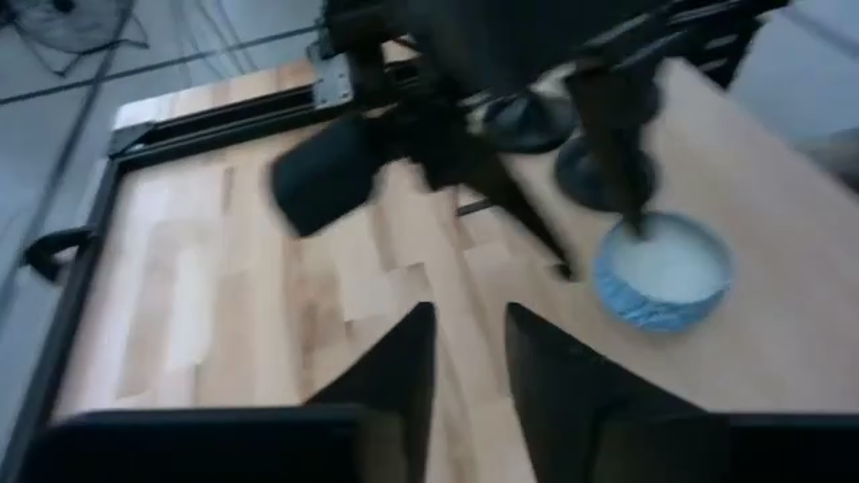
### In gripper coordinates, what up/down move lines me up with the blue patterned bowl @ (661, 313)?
Down: 4.7 cm

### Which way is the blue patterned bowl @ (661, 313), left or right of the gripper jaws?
Right

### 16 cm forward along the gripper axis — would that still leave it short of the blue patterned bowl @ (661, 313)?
No

